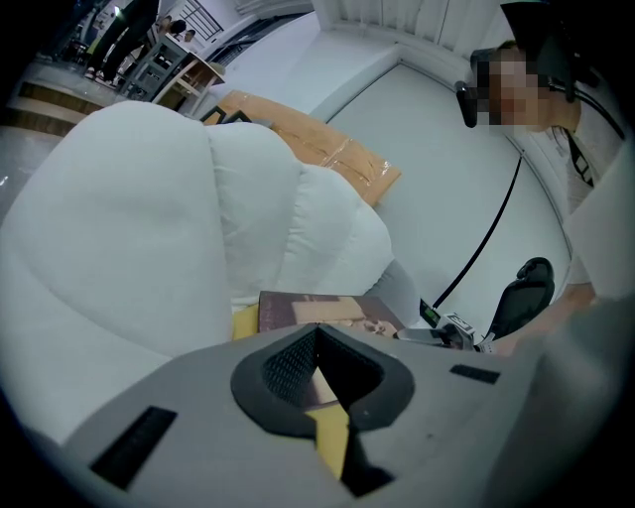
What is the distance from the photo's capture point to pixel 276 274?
31.4cm

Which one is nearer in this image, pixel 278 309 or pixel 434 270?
pixel 278 309

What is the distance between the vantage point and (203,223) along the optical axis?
120 mm

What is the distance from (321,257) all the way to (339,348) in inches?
11.61

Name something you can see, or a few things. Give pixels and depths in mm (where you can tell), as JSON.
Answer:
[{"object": "book", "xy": [326, 311], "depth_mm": 210}, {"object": "person", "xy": [557, 109]}, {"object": "brown carton", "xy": [318, 149], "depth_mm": 901}]

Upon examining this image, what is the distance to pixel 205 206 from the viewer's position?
12.5 centimetres

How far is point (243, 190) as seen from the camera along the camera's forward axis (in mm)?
188

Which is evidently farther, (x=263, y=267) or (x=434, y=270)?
(x=434, y=270)

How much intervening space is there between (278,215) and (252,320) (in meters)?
0.189

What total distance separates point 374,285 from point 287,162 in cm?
41.3

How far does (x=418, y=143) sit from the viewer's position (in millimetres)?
941

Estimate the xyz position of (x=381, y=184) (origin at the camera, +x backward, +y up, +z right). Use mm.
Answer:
(-830, 421, 399)

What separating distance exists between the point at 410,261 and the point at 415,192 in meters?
0.534

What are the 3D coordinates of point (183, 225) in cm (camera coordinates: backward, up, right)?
(-9.1, 2.1, -10.1)

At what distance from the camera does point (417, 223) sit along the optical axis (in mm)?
1006

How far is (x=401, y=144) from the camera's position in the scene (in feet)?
3.222

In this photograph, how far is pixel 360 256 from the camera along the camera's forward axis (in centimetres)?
42.6

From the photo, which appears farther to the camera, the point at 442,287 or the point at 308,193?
the point at 442,287
